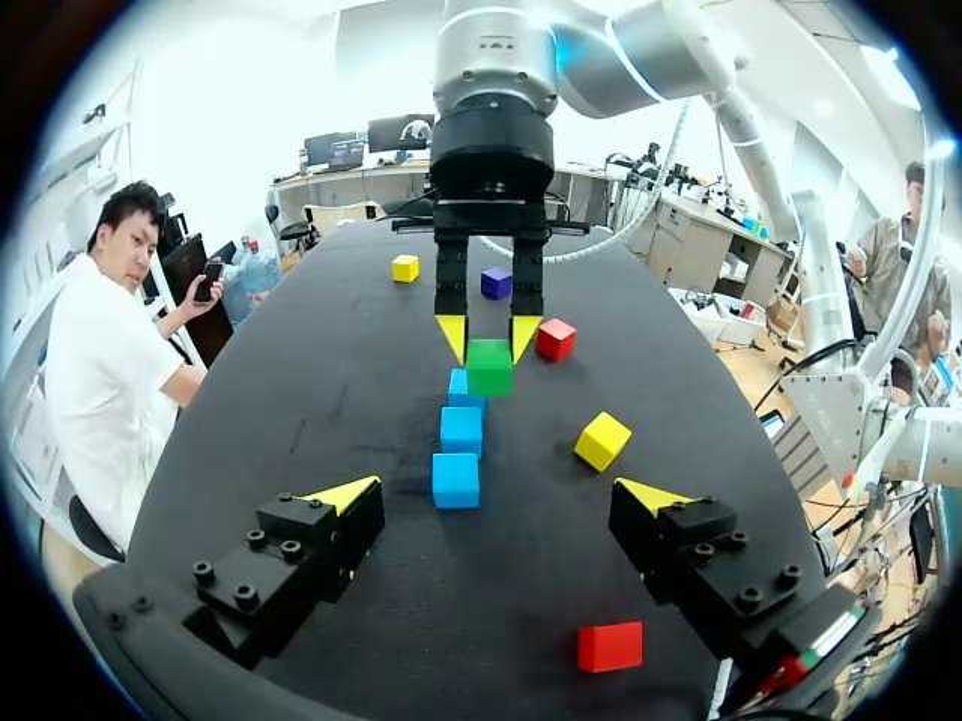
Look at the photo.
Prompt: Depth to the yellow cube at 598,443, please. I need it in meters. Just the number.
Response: 0.226

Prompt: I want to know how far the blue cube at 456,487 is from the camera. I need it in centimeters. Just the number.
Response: 19.4

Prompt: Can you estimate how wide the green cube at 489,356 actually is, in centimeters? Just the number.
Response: 2.9

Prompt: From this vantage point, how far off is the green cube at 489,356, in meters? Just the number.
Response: 0.219

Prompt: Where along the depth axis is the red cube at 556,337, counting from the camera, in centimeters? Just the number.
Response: 31.8

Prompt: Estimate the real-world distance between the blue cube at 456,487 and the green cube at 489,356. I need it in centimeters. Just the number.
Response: 9.1

